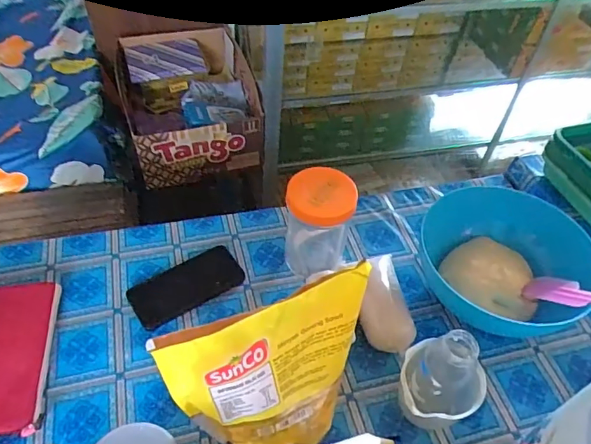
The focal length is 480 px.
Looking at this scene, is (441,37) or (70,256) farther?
(441,37)

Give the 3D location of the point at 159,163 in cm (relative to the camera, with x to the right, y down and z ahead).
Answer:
(-31.4, -13.4, 109.8)

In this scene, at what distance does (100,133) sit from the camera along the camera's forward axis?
1.175 m

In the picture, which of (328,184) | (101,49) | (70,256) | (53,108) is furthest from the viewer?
(101,49)

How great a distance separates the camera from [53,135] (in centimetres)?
111.0

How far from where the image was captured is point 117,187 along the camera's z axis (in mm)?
1201

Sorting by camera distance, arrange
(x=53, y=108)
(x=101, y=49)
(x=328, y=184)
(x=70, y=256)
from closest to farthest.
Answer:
(x=328, y=184) < (x=70, y=256) < (x=53, y=108) < (x=101, y=49)

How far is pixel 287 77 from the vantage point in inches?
53.82

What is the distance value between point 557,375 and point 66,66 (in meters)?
1.322

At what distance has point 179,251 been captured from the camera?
0.751 m

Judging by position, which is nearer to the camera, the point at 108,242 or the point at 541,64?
the point at 108,242

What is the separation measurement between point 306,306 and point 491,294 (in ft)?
1.206

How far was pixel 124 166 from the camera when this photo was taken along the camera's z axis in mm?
1224

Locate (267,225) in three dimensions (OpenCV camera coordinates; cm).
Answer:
(-4.7, 0.6, 79.6)

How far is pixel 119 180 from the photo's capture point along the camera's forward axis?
3.943 feet

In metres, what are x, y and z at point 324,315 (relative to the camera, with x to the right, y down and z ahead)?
(0.027, 0.086, 0.440)

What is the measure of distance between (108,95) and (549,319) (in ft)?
3.668

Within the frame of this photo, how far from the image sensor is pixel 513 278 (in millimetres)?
689

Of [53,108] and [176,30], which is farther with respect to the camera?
[176,30]

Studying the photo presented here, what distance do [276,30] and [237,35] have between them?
38.9 centimetres

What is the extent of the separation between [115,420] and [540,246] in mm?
618

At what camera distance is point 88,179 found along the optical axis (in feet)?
3.879

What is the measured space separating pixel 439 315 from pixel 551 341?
16.0cm
